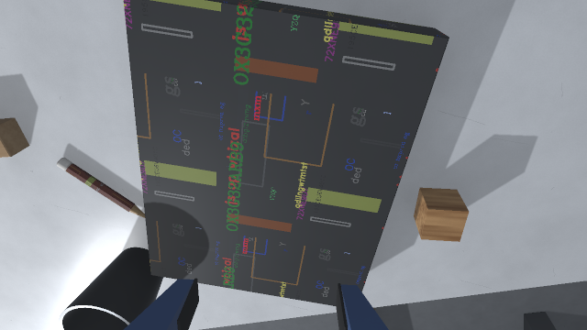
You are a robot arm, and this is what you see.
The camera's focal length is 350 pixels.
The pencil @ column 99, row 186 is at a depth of 31 centimeters.
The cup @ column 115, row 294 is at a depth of 30 centimeters.
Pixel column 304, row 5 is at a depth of 23 centimeters.
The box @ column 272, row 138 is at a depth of 24 centimeters.
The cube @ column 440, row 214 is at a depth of 27 centimeters.
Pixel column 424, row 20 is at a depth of 23 centimeters.
